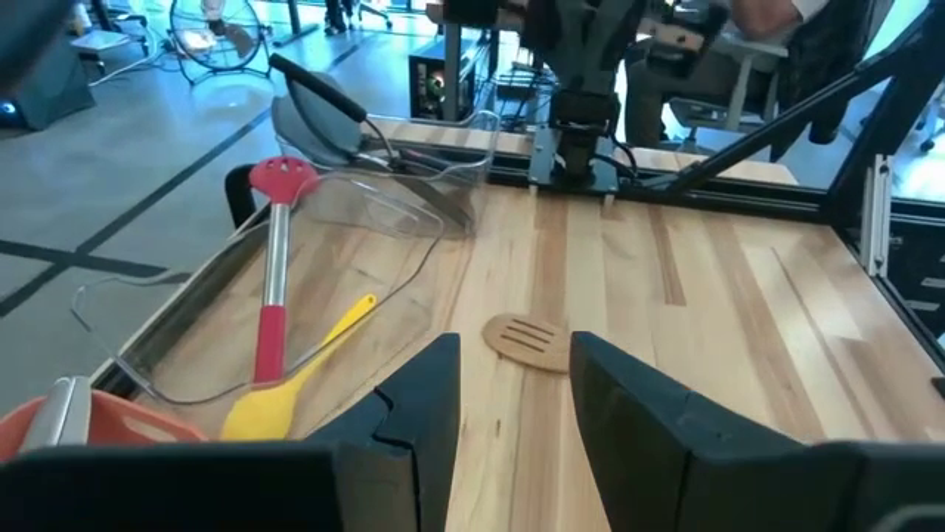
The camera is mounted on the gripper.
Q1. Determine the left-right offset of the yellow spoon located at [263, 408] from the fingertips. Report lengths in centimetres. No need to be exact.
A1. Roughly 17 centimetres to the left for the yellow spoon located at [263, 408].

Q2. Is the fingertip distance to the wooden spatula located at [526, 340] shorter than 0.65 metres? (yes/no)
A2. yes

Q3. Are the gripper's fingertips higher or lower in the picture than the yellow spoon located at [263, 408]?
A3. In the picture, the gripper's fingertips appear higher than the yellow spoon located at [263, 408].

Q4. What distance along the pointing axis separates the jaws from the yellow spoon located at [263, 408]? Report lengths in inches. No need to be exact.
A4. Around 8 inches to go.

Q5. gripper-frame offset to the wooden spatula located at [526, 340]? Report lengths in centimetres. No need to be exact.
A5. In the end effector's own frame, reaching the wooden spatula located at [526, 340] takes a move of 4 centimetres to the right, 16 centimetres down and 31 centimetres forward.

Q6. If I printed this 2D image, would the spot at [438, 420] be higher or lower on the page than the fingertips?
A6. In the 2D image, the spot at [438, 420] appears lower than the fingertips.

